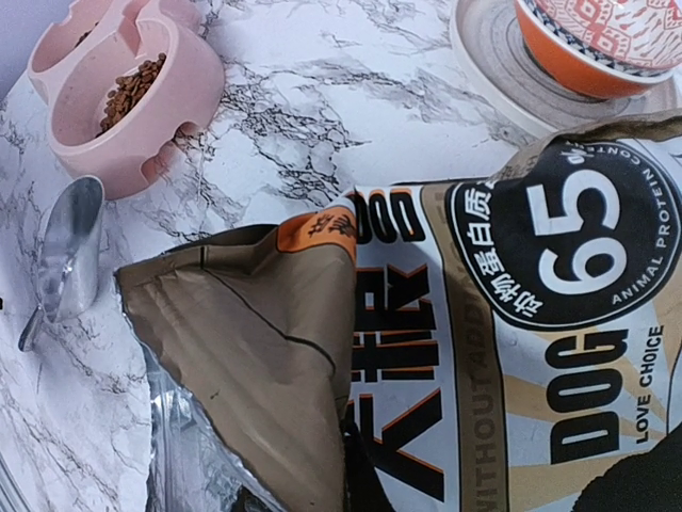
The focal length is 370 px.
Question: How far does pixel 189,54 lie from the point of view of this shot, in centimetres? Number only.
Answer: 22.4

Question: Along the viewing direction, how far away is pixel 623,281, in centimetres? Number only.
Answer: 9.9

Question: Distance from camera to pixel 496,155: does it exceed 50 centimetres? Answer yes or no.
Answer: No.

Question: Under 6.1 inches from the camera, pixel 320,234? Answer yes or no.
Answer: Yes.

